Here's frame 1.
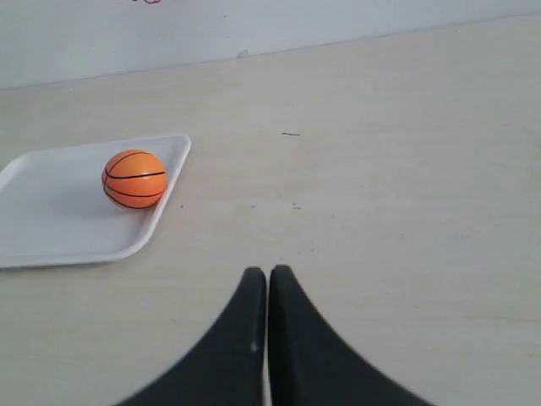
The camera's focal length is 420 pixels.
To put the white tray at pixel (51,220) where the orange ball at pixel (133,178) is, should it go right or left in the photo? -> right
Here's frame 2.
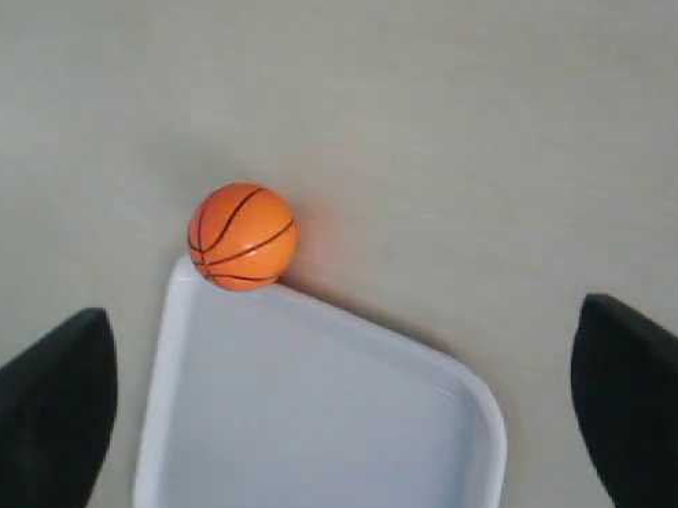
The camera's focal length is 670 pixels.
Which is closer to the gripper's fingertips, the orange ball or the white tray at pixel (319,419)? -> orange ball
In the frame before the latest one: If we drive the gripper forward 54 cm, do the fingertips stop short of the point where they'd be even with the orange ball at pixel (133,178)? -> Nope
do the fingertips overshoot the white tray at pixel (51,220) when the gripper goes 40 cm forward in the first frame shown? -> Yep
